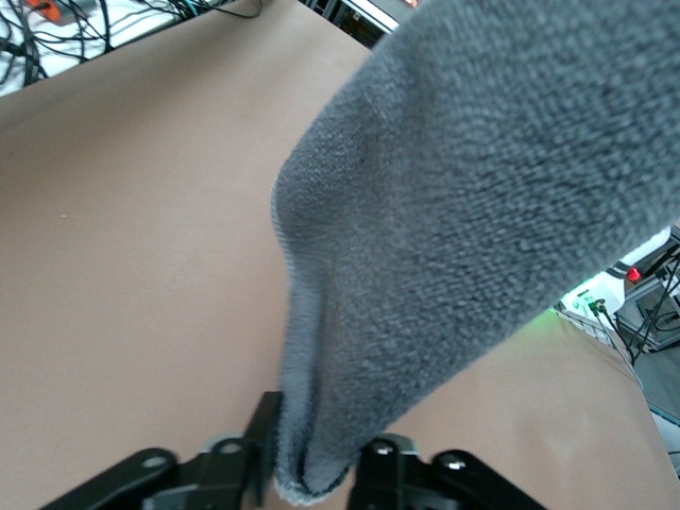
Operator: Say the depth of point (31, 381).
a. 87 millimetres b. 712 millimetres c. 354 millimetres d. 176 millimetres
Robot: c.
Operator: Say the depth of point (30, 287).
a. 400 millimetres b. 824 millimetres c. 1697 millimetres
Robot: a.
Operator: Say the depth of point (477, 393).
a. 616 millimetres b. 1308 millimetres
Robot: a.
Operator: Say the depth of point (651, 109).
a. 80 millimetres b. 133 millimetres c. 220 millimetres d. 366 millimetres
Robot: a.
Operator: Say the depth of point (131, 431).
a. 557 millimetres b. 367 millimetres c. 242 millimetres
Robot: b.
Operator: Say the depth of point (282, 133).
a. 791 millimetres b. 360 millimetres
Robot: a.
